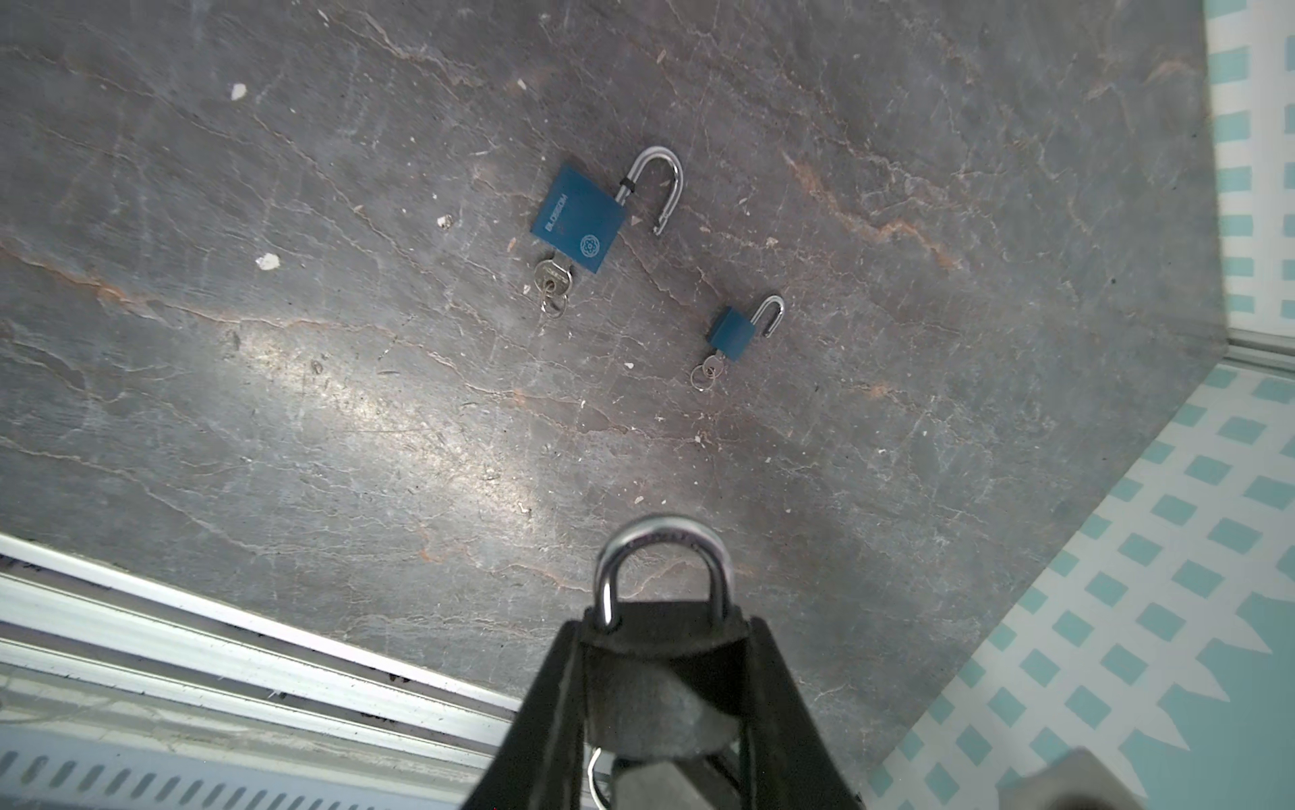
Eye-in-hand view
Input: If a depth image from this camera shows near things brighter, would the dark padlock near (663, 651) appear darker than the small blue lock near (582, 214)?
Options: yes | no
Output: no
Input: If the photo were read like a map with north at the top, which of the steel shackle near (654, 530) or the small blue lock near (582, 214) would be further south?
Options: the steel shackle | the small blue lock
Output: the steel shackle
